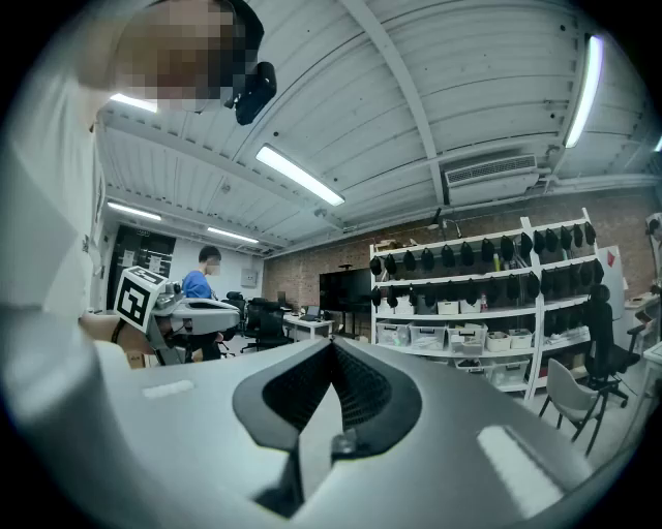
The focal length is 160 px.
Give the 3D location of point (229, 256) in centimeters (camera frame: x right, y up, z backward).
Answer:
(-341.6, 15.8, -461.5)

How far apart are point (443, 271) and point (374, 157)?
1.799 meters

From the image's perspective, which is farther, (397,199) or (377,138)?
(397,199)

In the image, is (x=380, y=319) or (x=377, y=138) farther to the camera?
(x=380, y=319)

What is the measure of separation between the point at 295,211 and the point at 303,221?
46.0cm

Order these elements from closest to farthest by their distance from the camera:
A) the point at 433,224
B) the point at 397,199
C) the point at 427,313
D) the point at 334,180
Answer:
the point at 427,313 < the point at 433,224 < the point at 334,180 < the point at 397,199

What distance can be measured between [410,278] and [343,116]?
228.3cm

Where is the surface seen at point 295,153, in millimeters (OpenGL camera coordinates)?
(-437, 1276, -1599)

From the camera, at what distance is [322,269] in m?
3.603

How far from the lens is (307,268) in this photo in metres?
3.937

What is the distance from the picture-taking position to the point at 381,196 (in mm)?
2418

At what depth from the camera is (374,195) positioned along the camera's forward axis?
2.409m

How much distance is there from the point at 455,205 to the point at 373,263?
60.58 inches

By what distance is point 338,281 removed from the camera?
2717mm

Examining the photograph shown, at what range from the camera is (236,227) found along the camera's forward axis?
11.232 ft

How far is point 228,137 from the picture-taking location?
1268 mm

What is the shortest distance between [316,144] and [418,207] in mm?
2090

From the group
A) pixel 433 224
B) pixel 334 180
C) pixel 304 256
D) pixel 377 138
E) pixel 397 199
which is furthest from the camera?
pixel 304 256

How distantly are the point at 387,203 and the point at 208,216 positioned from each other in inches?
149.46

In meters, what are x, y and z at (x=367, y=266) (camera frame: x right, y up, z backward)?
(0.657, -0.084, -2.862)

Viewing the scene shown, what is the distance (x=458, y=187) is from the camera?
1540mm

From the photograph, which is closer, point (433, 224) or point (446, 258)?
point (446, 258)

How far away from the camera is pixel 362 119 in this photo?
116.7 cm
